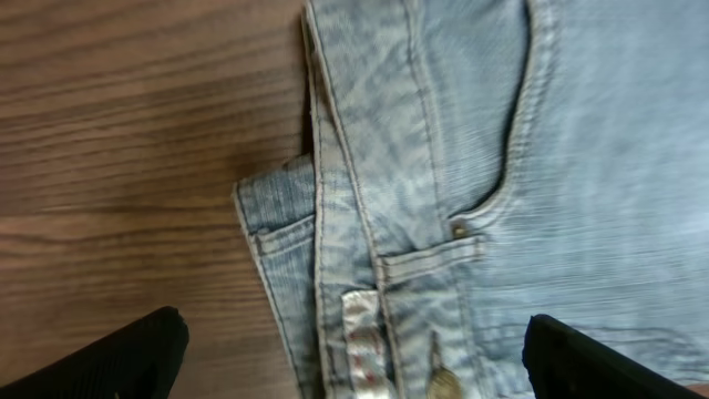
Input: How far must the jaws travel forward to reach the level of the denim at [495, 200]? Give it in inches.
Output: About 3.9 in
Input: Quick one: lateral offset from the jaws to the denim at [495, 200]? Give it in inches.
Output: Right 2.9 in
